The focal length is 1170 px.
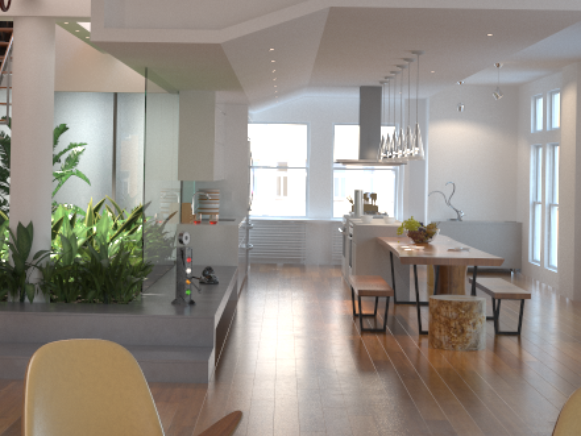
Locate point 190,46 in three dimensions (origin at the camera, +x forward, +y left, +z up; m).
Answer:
(8.05, 0.70, 1.19)

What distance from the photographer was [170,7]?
791 centimetres

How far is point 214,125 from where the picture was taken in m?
12.6

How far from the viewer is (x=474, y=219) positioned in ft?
56.6

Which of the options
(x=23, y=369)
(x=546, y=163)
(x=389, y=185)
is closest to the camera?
(x=23, y=369)

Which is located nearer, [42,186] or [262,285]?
[42,186]

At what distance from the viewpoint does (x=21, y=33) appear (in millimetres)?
8923

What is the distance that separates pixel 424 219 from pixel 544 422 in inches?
424

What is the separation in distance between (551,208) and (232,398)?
29.4 feet

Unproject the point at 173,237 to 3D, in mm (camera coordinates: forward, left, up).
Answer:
(12405, 1247, -207)

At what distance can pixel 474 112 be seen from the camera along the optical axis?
56.4 ft

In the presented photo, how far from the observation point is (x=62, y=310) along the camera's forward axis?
335 inches

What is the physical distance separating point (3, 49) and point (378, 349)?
5.26 m

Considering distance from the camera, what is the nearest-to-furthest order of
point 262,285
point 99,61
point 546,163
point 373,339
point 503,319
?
point 373,339
point 503,319
point 99,61
point 262,285
point 546,163

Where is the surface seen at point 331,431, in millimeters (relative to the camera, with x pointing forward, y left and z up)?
(6459, -221, -1162)

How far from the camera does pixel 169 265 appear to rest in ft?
39.5

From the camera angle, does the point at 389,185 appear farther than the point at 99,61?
Yes

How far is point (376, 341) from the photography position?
9.86 metres

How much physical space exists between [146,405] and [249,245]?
37.6ft

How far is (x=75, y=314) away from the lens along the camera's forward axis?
27.4 ft

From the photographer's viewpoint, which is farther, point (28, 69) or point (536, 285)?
point (536, 285)

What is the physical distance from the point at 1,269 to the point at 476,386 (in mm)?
3668

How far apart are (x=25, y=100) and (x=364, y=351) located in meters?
3.30
